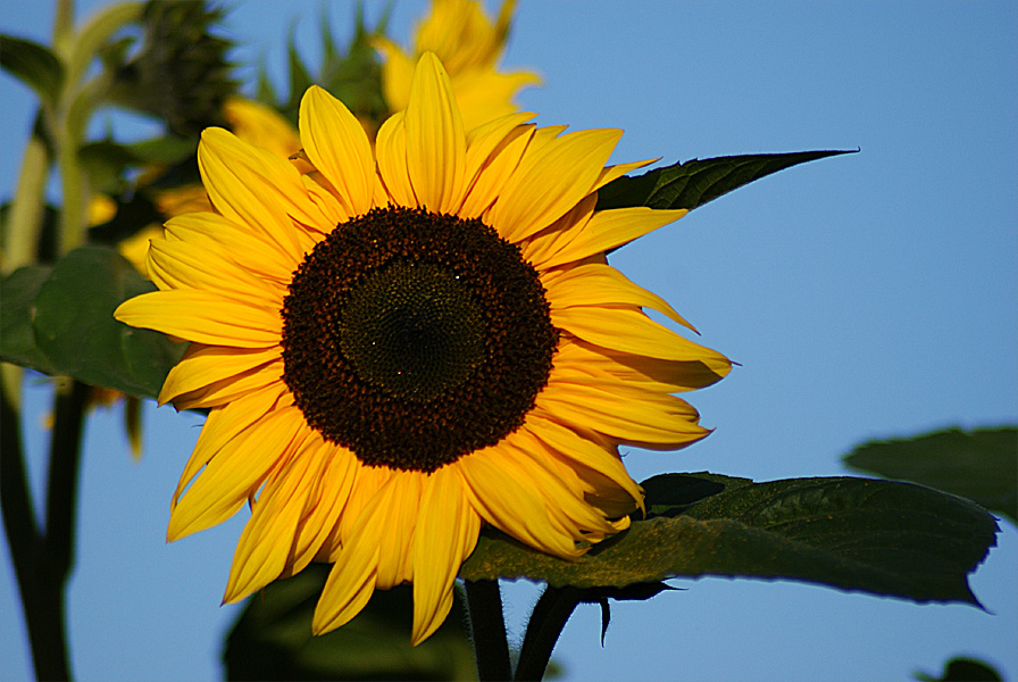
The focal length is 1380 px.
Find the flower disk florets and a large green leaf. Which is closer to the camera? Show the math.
Flower disk florets: at (416, 337), depth ≈ 39.0 cm
Large green leaf: at (777, 537), depth ≈ 34.0 cm
Depths: 34.0 < 39.0
Closer: large green leaf
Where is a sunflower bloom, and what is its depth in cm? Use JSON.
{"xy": [411, 349], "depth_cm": 39.1}
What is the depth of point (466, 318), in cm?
39.0
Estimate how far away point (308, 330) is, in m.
0.388
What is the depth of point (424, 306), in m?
0.392
